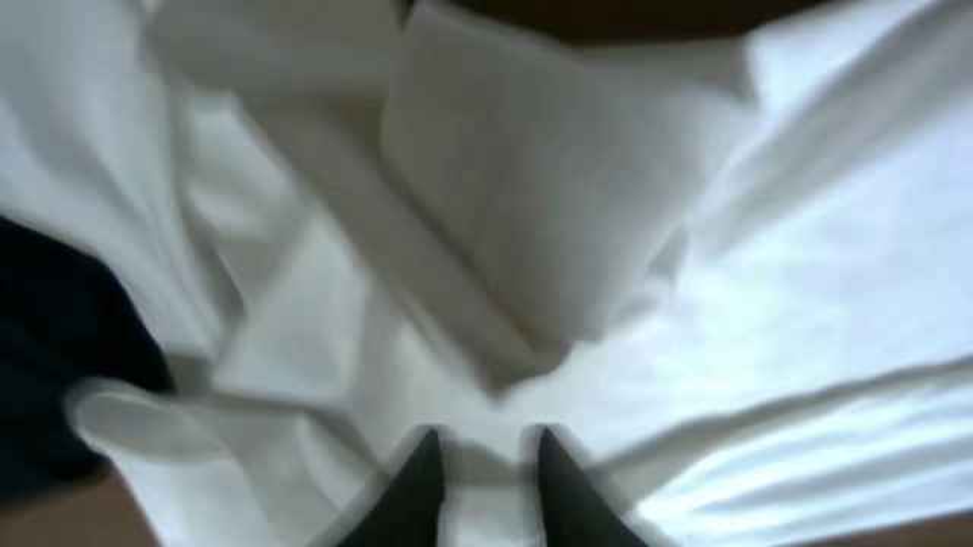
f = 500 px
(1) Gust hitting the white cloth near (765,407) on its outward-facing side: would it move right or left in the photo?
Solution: left
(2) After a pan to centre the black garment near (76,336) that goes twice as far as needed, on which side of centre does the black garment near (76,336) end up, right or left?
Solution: right
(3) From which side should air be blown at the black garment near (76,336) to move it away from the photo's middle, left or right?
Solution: right
